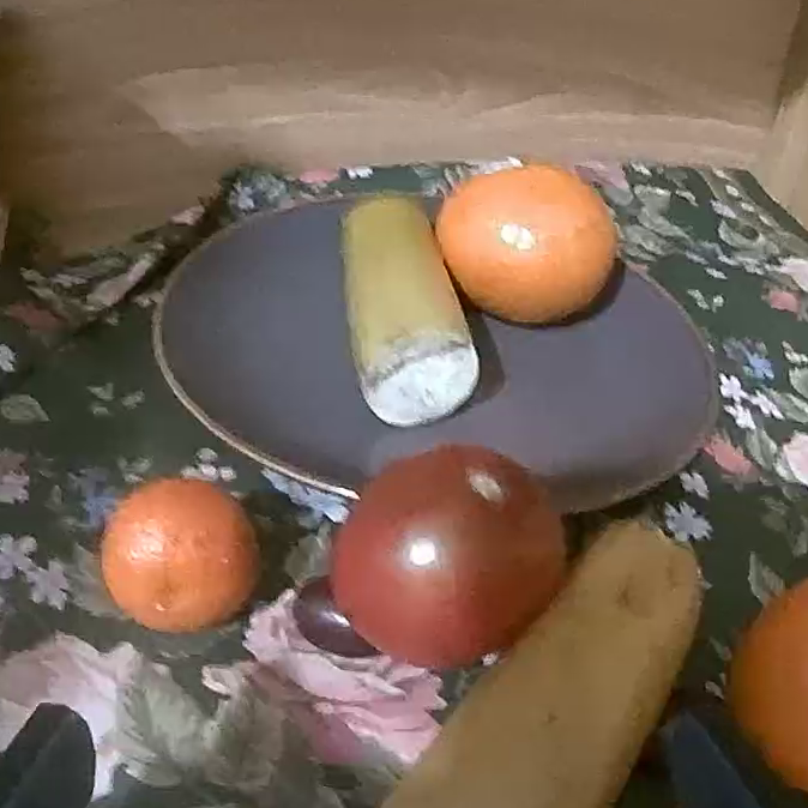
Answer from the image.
Can you see whether the orange at (526, 243) or the dark red tomato at (448, 555) is farther from the camera?
Answer: the orange
Can you see whether the dark plate at (622, 381) or the small mandarin at (179, 555) is farther from the camera?
Answer: the dark plate
How distant is the orange at (526, 243) from the small mandarin at (179, 555)? No need to be exact.
Answer: 162 mm
What's the grasp width for the dark red tomato at (448, 555)? No need to be exact.
Answer: 49 mm
The small mandarin at (179, 555) — how wide is it in reality? No need to be exact.
Answer: 37 mm
